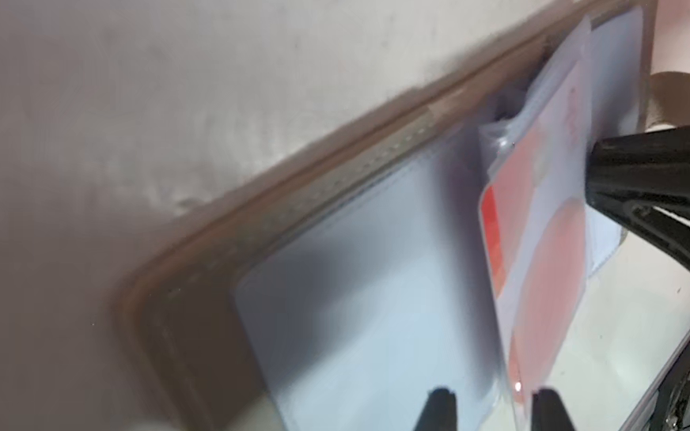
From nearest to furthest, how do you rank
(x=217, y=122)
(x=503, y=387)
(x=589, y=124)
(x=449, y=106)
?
(x=217, y=122) < (x=449, y=106) < (x=589, y=124) < (x=503, y=387)

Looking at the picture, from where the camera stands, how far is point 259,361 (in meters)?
0.106

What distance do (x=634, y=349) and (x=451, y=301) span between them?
225 mm

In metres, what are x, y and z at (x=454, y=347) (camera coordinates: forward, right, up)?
(0.146, 0.030, -0.033)

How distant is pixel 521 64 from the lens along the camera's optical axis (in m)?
0.116

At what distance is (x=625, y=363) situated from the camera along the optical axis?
29.3cm

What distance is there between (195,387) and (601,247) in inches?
5.47

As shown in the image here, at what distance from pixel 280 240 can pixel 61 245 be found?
3.1 centimetres

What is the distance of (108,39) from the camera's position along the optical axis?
0.227 ft

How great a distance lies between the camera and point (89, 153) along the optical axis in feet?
0.245

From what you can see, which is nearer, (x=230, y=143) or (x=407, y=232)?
(x=230, y=143)

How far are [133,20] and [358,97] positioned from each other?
3.7 centimetres

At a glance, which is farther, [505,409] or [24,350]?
[505,409]

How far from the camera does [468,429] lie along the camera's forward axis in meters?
0.171

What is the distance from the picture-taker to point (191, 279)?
9.2 centimetres

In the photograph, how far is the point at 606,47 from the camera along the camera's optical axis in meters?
0.133

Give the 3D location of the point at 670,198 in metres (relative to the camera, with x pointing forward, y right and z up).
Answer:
(0.135, 0.092, 0.003)

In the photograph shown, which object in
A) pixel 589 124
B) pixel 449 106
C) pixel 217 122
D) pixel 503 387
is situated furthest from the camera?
pixel 503 387

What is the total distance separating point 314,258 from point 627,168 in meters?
0.095

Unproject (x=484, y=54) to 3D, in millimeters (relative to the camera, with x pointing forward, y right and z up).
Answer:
(110, 30, 33)

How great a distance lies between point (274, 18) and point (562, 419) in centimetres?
7.3

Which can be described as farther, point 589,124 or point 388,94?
point 589,124

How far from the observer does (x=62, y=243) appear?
0.078 meters
